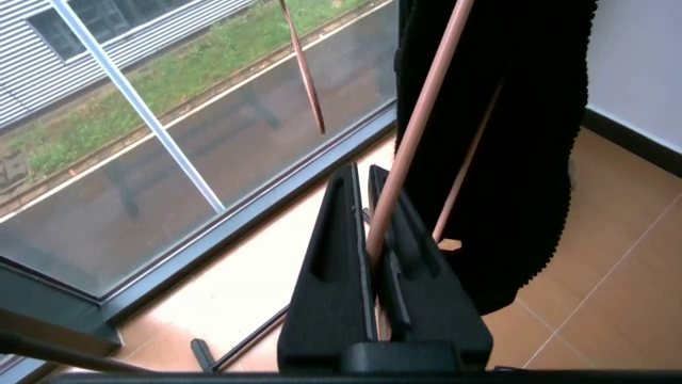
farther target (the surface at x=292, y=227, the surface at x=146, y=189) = The surface at x=292, y=227.
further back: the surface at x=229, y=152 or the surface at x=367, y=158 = The surface at x=367, y=158.
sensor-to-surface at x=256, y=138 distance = 4.0 feet.
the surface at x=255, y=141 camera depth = 4.1 feet.
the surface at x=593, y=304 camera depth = 3.6 feet.
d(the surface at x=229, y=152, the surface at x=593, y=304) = 4.2 feet.
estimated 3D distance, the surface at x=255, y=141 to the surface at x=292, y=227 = 1.2 feet.
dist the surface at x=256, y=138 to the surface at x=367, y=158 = 1.7 feet.
